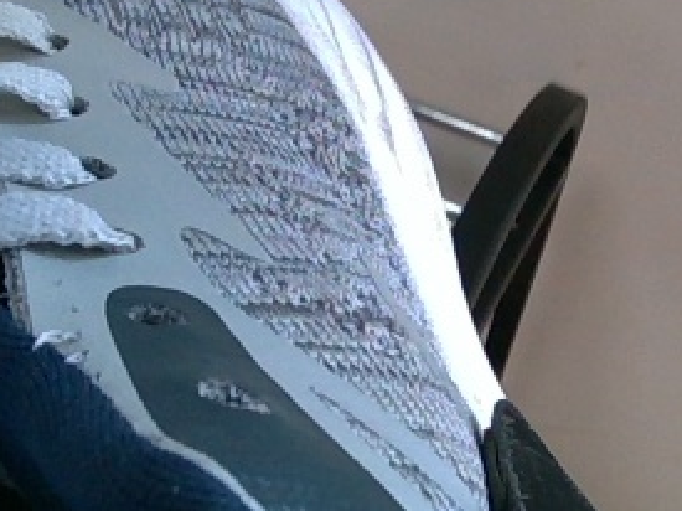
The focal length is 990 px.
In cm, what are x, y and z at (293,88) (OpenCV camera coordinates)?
(-0.6, -2.2, 12.7)

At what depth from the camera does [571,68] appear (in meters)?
0.468

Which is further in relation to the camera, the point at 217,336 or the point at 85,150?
the point at 85,150

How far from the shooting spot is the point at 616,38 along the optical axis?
0.448 meters

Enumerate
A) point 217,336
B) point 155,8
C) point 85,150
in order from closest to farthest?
1. point 217,336
2. point 85,150
3. point 155,8

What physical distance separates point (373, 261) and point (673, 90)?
0.390 m

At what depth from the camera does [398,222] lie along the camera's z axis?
0.115 meters

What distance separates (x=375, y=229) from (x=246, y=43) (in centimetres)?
3.6

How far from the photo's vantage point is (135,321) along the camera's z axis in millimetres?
78

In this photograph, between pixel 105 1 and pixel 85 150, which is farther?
pixel 105 1

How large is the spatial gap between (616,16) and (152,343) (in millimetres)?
409

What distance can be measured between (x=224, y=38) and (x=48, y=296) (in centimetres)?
6.2

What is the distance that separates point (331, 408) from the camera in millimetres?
81

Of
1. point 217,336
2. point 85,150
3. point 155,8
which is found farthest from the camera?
point 155,8

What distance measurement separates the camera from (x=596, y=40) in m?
0.453

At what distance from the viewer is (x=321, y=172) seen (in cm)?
11.5

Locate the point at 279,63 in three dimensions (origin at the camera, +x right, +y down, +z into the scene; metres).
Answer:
(-0.008, -0.025, 0.130)

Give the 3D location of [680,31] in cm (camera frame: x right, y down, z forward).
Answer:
(15.3, -10.1, 43.4)

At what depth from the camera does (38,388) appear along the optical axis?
7.0 cm

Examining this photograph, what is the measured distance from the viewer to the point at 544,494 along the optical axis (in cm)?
8.0

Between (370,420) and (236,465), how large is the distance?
1.7 cm

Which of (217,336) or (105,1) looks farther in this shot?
(105,1)
